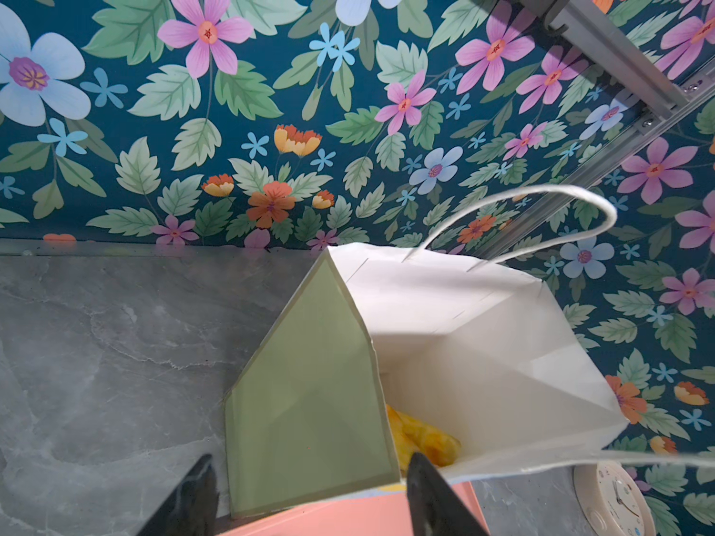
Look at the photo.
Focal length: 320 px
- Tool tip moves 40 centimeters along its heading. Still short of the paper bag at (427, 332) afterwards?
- Nope.
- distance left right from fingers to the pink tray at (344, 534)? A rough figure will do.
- Right by 4 centimeters.
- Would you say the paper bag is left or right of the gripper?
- Right.
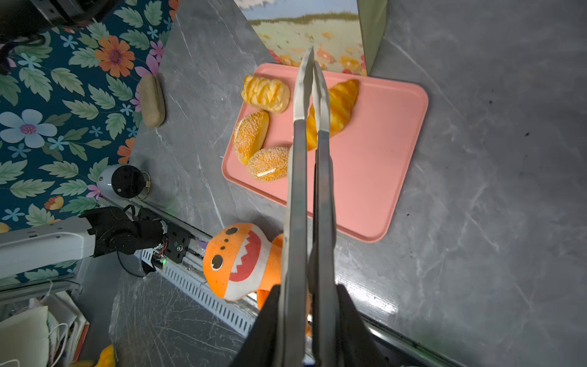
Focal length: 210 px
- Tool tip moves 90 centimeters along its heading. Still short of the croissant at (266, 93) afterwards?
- Nope.
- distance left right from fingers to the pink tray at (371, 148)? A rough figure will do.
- Right by 12 centimeters.
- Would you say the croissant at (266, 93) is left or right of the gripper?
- Left.
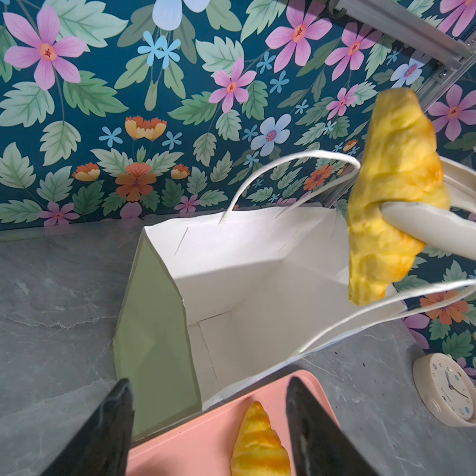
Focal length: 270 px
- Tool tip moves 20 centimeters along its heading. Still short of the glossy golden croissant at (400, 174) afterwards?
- Nope.
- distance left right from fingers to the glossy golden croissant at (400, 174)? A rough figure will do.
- Right by 11 centimeters.
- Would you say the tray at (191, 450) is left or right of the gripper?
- Left.
